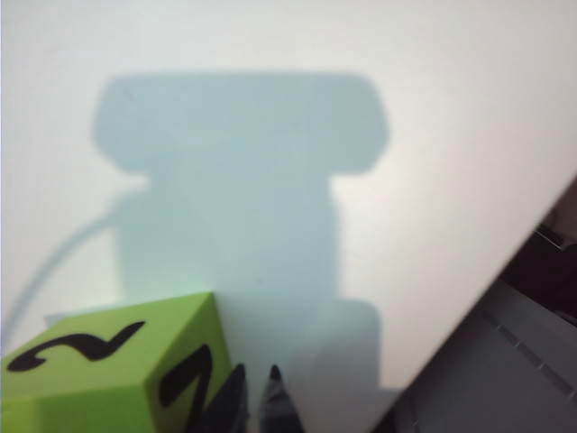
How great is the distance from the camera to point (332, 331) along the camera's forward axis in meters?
0.128

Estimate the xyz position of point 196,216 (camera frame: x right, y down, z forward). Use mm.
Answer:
(-30, 0, 123)

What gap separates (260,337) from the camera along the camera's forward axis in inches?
5.10

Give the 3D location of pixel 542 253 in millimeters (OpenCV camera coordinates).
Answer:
(428, 62, 717)

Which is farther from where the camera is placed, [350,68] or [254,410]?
[254,410]

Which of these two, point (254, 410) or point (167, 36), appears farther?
point (254, 410)

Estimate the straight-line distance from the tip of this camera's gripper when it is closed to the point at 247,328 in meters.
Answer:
0.035

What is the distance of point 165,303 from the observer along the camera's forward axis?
0.124 meters

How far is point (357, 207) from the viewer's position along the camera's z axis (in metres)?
0.120

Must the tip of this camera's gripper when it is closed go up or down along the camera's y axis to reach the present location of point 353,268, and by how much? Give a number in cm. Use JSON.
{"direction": "up", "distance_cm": 2.3}

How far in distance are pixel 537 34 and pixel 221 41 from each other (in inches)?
3.34

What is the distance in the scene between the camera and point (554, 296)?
2.365 feet

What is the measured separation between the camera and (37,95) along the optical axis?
119mm

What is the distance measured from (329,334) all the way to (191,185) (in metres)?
0.062

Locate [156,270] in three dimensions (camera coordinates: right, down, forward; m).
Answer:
(-0.043, 0.016, 0.127)

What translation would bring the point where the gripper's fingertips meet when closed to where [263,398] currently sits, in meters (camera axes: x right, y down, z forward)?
(-0.001, 0.020, 0.036)

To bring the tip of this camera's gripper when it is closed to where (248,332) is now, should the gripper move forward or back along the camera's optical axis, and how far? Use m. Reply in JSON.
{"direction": "forward", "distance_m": 0.035}

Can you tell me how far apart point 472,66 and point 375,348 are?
8.6 centimetres

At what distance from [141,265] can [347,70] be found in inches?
3.32

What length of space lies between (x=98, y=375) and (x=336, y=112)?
0.283ft

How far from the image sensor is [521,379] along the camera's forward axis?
1.564ft

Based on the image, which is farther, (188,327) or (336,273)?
(336,273)

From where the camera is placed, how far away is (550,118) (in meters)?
0.112

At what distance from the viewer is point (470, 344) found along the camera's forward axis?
0.617 metres

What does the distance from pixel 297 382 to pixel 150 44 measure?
0.110 m
